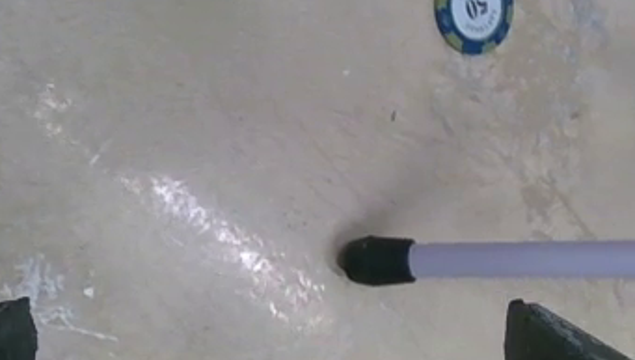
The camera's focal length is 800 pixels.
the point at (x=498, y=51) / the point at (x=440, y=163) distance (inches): 2.2
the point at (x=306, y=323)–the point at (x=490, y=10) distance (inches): 6.0
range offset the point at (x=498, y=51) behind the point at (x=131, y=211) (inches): 2.7
